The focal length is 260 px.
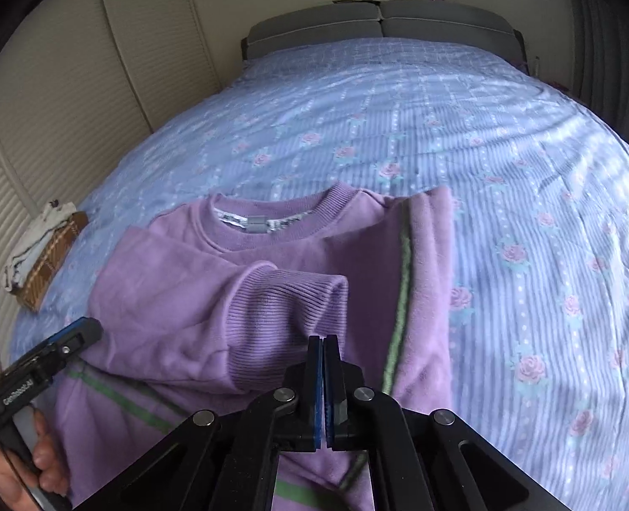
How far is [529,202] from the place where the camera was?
17.7 cm

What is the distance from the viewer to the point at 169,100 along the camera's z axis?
1365 millimetres

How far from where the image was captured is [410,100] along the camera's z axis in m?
0.359

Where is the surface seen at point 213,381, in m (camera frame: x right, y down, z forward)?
(-0.057, 0.069, 0.125)

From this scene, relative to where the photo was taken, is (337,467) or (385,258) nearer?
(337,467)

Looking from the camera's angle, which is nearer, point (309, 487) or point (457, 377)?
point (309, 487)

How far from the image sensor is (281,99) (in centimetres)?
49.6

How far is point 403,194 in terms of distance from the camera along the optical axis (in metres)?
0.206

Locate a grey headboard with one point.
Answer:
[381,19]

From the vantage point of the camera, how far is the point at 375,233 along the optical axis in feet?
0.521

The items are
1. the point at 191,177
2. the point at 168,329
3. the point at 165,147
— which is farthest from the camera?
the point at 165,147

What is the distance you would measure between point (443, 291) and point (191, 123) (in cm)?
72.1

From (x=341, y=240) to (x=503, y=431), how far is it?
16.3cm

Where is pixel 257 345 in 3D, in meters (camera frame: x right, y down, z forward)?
(-0.030, 0.047, 0.128)

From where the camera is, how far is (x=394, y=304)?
12.3 centimetres

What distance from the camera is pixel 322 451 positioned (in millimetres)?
102

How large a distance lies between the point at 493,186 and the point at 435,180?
0.059 m

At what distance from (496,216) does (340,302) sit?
0.509 ft
